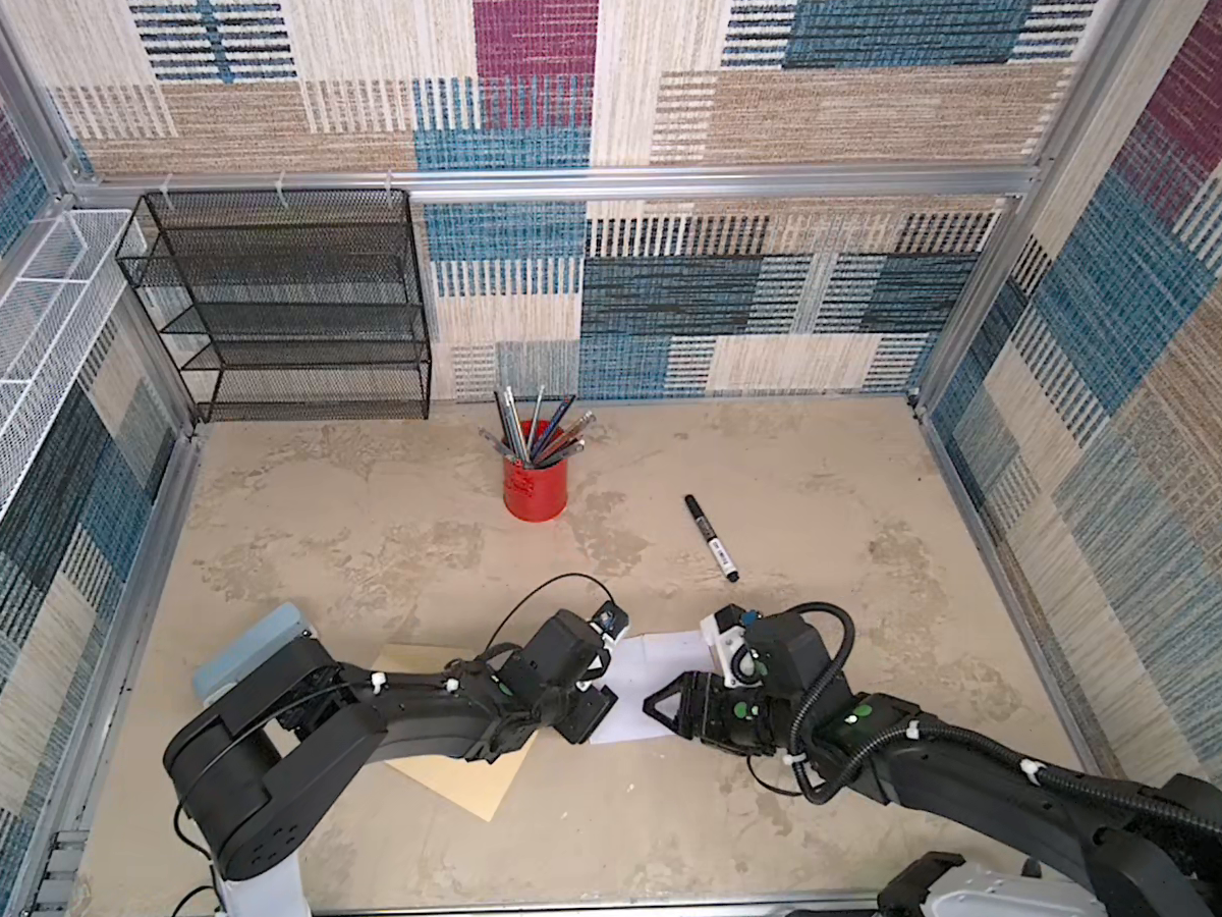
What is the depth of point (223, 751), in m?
0.49
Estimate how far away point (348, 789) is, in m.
0.49
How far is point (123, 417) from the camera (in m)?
1.10
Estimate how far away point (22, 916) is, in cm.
82.0
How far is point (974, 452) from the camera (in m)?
1.15
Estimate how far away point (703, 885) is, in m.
0.80
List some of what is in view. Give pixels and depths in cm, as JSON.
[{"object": "black wire shelf rack", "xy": [267, 304], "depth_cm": 110.5}, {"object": "red pen cup", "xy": [534, 491], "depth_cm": 103.6}]
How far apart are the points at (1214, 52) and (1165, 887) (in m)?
0.76
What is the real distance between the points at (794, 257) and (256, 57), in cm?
72.1
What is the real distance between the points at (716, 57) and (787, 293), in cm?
37.3
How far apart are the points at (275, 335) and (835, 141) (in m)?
0.81
